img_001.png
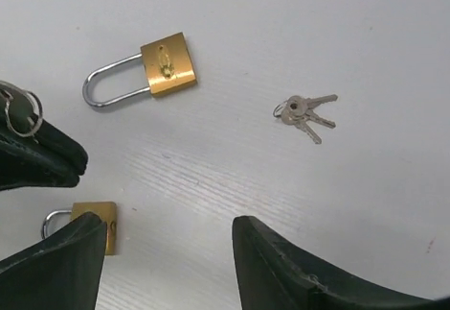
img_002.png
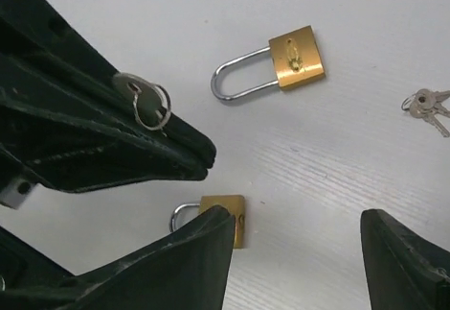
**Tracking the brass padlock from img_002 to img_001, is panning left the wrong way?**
no

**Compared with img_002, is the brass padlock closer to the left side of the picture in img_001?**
yes

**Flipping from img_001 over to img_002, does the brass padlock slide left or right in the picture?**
right

